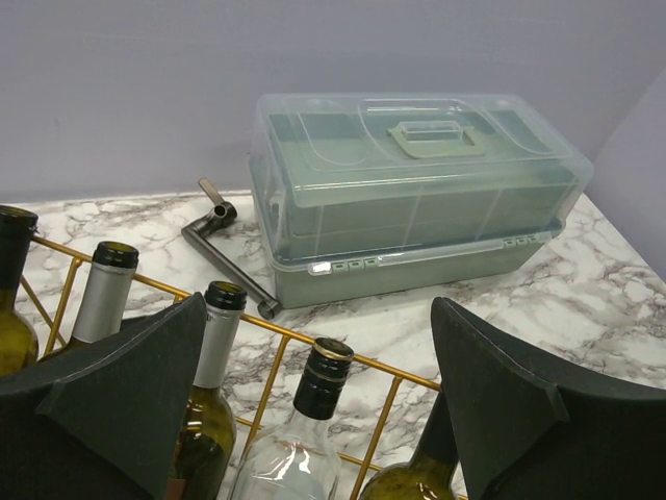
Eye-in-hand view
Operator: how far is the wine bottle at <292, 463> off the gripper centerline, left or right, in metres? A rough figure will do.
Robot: Should be 0.02m to the left.
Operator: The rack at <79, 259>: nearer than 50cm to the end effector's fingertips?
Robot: yes
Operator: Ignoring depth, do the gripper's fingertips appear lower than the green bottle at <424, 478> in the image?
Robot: No.
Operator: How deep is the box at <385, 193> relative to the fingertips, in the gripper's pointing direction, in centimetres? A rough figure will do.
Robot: 24cm forward.
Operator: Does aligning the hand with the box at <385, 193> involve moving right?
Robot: yes
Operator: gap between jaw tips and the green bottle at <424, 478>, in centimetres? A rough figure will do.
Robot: Around 18cm, I'd say.
